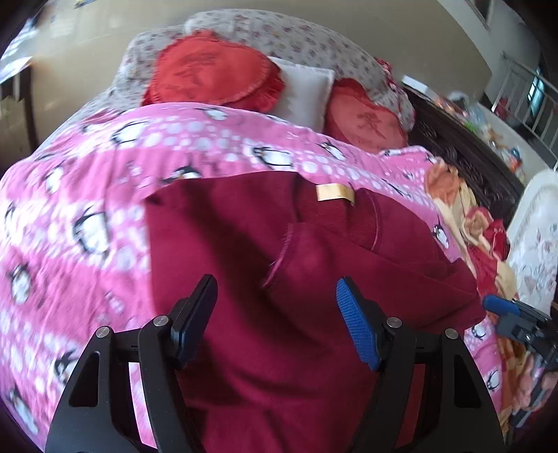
Estimate the camera's range to the point at (351, 315). (in mm) A rough figure will do. Leave out the unit. Answer: 91
in the picture how much farther away the point at (401, 252) is than the point at (196, 384)
(in mm) A rough figure will do. Leave out the unit. Answer: 98
For this image, is the point at (456, 225) less than 800 mm away from the camera? Yes or no? Answer: yes
Guess how far the point at (388, 167) is from the lens. (in mm) A rough figure will do. Leave out the unit. Answer: 361
The point at (162, 217) is less than 93 mm from camera, true? Yes or no? Answer: no
Depth reading at the point at (131, 74), in mm? A rough figure will do. Leave out the unit. Answer: 488
Distance, the point at (131, 74) to the point at (456, 225), in mm? A rough figure will do. Leave out the unit. Answer: 1072
